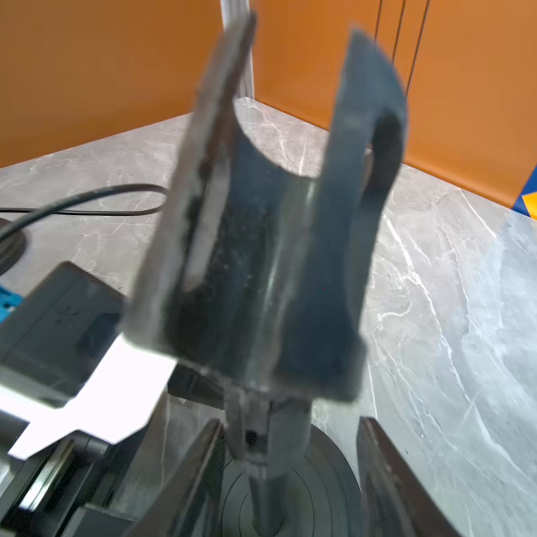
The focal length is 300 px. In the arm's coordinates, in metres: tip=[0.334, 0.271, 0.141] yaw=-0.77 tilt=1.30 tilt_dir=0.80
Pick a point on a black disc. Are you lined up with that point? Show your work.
Black disc: at (323, 498)
Where the gripper would land, going straight down: (294, 434)
Error right in the image ≈ 0.019 m
Error up in the image ≈ 0.008 m (as if seen from straight overhead; perspective puts the point's pixel below the landing spot)
Image right, in the arm's axes = (cos(yaw), sin(yaw)) = (cos(-0.77), sin(-0.77)) = (0.718, -0.696)
Image up, in the arm's axes = (-sin(yaw), cos(yaw)) = (0.696, 0.718)
Move = error right · image right + error up · image up = 0.019 · (0.718, -0.696) + 0.008 · (0.696, 0.718) = (0.019, -0.007) m
Target = tip + move = (0.334, 0.271) + (0.019, -0.007) = (0.353, 0.264) m
Distance to move = √(0.019² + (-0.007)²) = 0.02025 m
Lined up (within 0.02 m)? 0.02025 ≥ 0.02, so no
